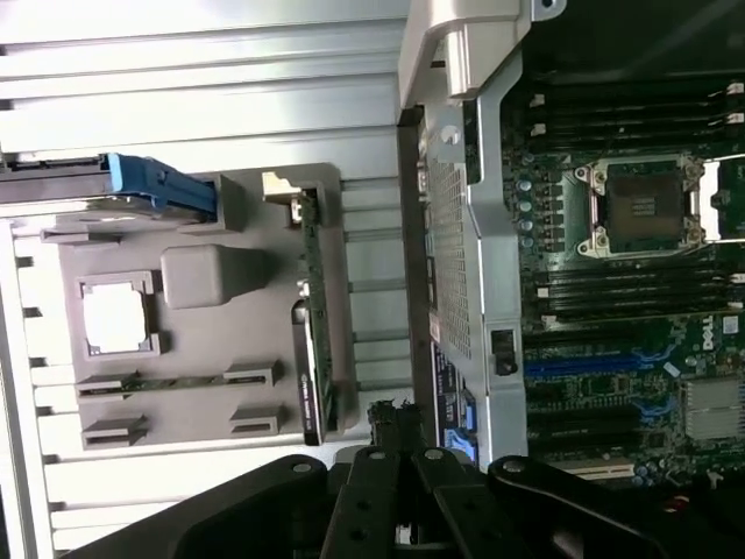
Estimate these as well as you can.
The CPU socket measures 80 mm across.
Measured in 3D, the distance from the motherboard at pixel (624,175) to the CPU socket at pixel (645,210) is 31 mm.
